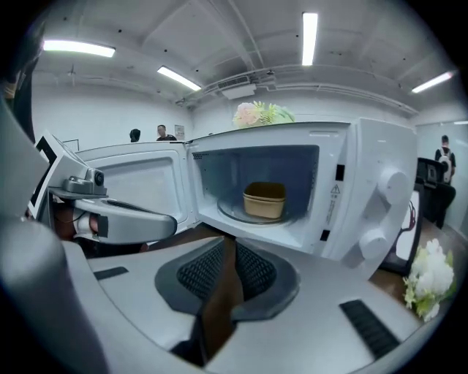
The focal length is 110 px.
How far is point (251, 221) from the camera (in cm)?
26.2
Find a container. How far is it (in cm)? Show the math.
Pixel: (264, 198)
Endpoints: (243, 200), (284, 200)
Size in pixels = 284 − 243 = 41 px
Real size ≈ 10.0 cm
Depth = focal length × real size ÷ size in pixels = 110 × 10.0 ÷ 41 = 26.8 cm
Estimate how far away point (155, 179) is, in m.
0.232
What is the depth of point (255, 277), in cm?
7.4
